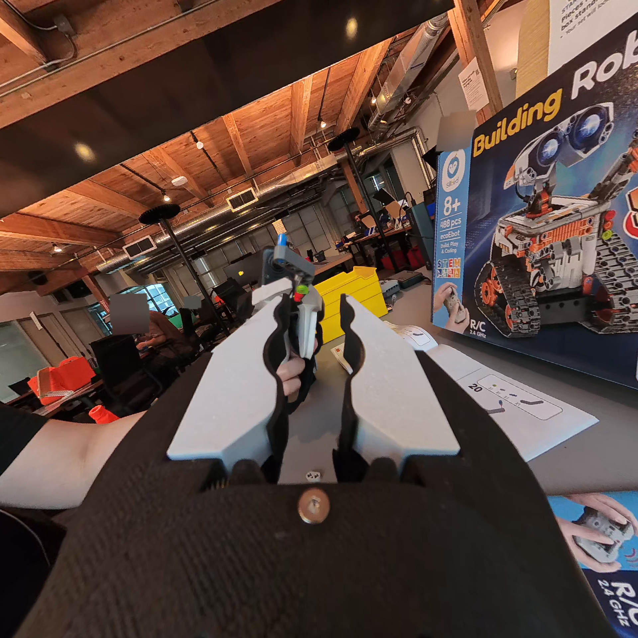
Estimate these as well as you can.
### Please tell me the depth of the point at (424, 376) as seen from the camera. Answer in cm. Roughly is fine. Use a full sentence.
Seen from the camera, the point at (424, 376) lies at a depth of 8 centimetres.

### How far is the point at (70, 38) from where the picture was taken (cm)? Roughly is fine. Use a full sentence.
The point at (70, 38) is at a depth of 228 centimetres.

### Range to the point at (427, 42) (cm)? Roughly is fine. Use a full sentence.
Relative to the camera, the point at (427, 42) sits at a depth of 351 centimetres.

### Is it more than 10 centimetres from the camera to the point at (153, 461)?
No.

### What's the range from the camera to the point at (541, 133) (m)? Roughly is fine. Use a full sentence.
The point at (541, 133) has a depth from the camera of 0.21 metres.

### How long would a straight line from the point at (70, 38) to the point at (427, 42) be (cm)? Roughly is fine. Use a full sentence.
The point at (70, 38) and the point at (427, 42) sit about 395 centimetres from each other.

